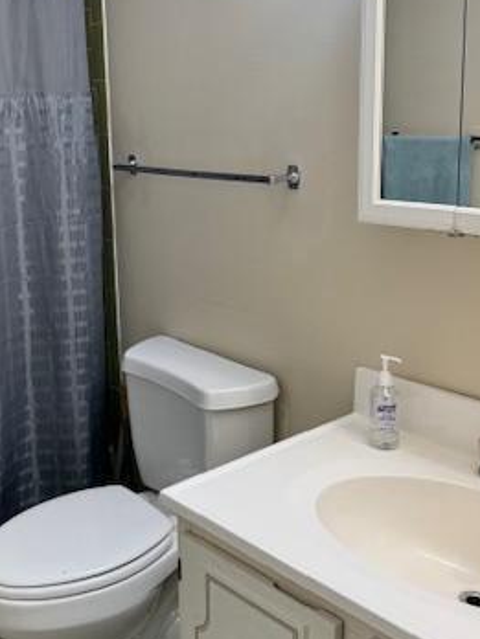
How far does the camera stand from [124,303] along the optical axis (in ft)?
8.06

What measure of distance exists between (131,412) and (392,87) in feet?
3.67

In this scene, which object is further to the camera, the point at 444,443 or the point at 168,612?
the point at 168,612

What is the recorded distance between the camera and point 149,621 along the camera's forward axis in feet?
7.25

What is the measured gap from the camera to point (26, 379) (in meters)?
2.31

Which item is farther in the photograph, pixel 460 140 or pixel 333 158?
pixel 333 158

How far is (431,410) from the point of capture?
66.3 inches

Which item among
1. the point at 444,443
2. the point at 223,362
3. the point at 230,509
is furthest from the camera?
the point at 223,362

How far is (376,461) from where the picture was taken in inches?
63.2

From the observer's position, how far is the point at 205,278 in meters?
2.15

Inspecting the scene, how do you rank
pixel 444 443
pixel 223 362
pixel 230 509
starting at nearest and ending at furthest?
pixel 230 509, pixel 444 443, pixel 223 362

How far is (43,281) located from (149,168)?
17.8 inches

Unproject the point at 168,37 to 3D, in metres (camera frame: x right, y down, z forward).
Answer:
(-0.19, -0.74, 2.07)

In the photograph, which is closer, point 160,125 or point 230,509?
point 230,509

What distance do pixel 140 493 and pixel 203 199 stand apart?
2.81 feet

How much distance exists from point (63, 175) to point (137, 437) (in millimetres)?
759

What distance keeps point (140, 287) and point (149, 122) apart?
1.60ft

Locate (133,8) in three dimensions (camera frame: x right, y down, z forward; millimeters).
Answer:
(-292, -858, 2155)

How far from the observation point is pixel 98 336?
241 centimetres

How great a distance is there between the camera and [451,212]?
1.46 metres

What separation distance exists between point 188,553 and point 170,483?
66 cm

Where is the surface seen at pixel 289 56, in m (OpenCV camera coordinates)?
(0.11, -0.59, 1.80)

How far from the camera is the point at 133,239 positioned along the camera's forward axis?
7.75ft
